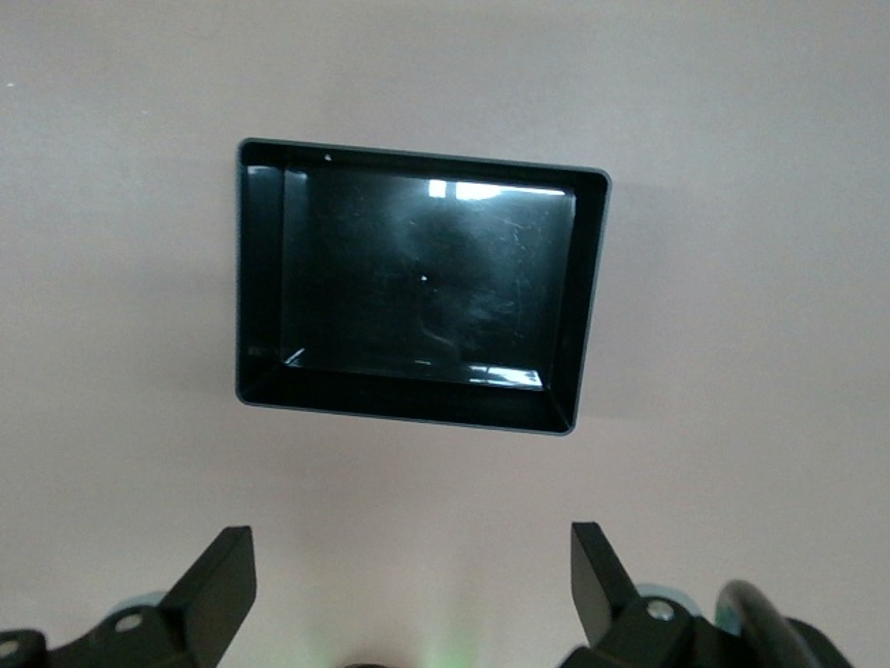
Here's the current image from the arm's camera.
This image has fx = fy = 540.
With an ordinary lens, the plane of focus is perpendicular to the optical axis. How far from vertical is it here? Approximately 77 deg
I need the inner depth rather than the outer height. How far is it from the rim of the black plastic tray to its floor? Approximately 8.8 centimetres
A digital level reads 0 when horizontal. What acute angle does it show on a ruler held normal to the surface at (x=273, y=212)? Approximately 6 deg
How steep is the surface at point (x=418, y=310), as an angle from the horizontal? Approximately 0 deg
